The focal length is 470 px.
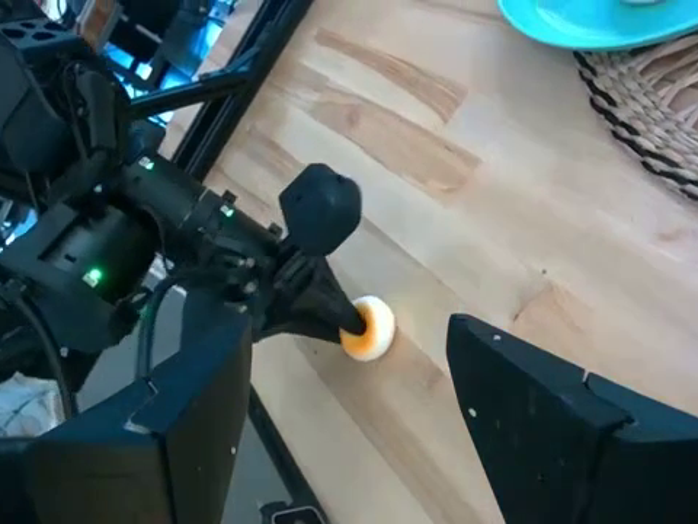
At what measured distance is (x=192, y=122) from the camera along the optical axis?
615 millimetres

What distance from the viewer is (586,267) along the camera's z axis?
28.7 cm

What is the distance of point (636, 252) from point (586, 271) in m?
0.027

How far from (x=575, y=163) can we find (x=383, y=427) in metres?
0.218

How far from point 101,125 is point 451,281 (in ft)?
0.796

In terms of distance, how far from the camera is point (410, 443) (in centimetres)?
32.7

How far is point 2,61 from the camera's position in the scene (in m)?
0.239

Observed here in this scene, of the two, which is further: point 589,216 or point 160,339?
point 160,339

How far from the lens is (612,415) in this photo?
0.219ft

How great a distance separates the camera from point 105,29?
1.261 meters

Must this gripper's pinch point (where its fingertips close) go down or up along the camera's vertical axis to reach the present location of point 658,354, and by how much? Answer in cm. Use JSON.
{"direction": "down", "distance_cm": 3.0}

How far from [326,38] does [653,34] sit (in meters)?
0.324

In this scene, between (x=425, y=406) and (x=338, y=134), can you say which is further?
(x=338, y=134)

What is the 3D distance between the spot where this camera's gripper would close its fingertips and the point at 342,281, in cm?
29.4

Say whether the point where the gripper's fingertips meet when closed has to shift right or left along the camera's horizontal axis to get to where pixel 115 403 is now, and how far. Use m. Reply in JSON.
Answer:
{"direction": "left", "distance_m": 0.035}

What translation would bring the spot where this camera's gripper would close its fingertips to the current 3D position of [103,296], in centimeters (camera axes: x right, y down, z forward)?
(-13.0, 0.0, 12.7)

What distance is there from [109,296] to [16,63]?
0.133 meters

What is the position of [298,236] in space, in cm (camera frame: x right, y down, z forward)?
(-3.1, -1.5, 28.3)

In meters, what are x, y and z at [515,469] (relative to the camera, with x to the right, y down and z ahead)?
(0.029, 0.036, 0.084)

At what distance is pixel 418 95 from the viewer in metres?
0.408

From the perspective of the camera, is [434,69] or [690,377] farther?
[434,69]

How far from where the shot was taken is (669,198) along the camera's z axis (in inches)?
10.64

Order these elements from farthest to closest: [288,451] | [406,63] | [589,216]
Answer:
[406,63], [288,451], [589,216]

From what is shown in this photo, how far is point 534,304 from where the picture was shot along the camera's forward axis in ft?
0.985

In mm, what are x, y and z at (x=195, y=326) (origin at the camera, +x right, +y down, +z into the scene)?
(-86, 36, 259)

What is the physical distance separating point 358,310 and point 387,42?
0.858ft

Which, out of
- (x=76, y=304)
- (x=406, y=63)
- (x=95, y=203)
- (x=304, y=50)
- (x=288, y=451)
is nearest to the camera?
(x=76, y=304)
